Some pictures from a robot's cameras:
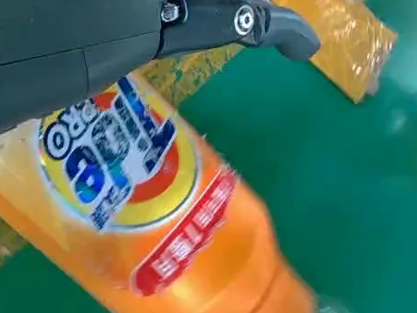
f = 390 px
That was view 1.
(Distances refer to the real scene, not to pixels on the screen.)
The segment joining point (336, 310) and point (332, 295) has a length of 0.010 meters.
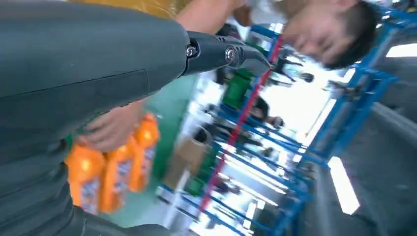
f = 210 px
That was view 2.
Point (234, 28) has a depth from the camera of 0.928 meters.
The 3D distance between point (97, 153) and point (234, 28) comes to 0.758 meters.
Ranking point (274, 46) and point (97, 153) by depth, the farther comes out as point (274, 46).
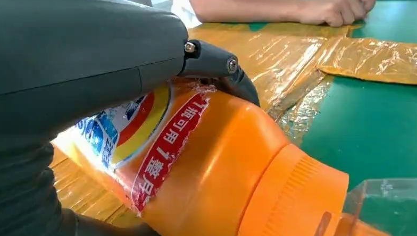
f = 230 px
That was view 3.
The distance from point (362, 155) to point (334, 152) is 0.018 meters.
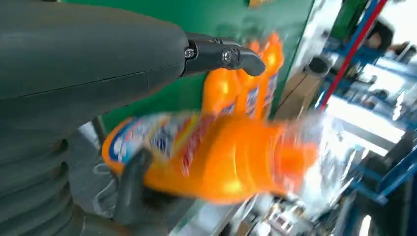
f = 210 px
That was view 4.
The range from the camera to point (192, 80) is 0.405 meters.
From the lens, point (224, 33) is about 0.414 meters away.
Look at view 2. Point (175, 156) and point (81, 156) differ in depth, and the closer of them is point (81, 156).
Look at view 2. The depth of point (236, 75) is 2.482 meters.
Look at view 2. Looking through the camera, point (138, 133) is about 0.581 meters away.
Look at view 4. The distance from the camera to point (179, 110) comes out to 0.410 meters.
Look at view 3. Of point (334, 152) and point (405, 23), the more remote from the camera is point (405, 23).
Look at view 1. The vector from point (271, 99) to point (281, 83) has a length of 0.022 meters.
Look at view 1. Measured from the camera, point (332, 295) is 0.262 meters away.
